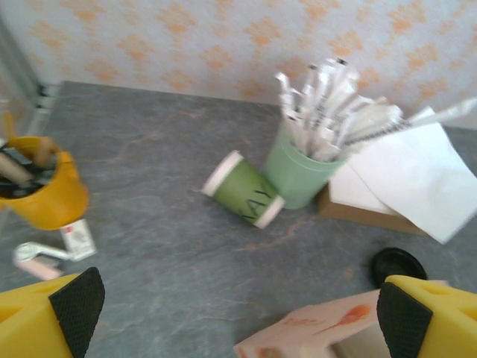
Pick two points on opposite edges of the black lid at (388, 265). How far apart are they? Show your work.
True span ≈ 8.1 cm
Endpoints: (371, 269), (418, 261)
Span in pixels = √((418 − 371)² + (269 − 261)²) = 48 px
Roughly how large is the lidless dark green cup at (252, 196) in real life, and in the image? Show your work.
True span ≈ 11.5 cm
Endpoints: (215, 168), (276, 214)
Span in pixels = √((276 − 215)² + (214 − 168)²) = 76 px
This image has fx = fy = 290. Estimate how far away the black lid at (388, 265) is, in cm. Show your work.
Depth = focal length × true span / span in pixels = 290 × 8.1 / 48 = 48.9 cm
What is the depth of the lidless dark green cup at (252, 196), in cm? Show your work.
Depth = focal length × true span / span in pixels = 290 × 11.5 / 76 = 43.9 cm
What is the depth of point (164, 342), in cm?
39.6
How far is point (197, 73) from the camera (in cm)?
55.9
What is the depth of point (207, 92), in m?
0.601
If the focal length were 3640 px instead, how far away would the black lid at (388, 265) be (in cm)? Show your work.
Depth = focal length × true span / span in pixels = 3640 × 8.1 / 48 = 614.2 cm
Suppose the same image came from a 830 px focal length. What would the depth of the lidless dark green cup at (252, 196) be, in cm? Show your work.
Depth = focal length × true span / span in pixels = 830 × 11.5 / 76 = 125.6 cm
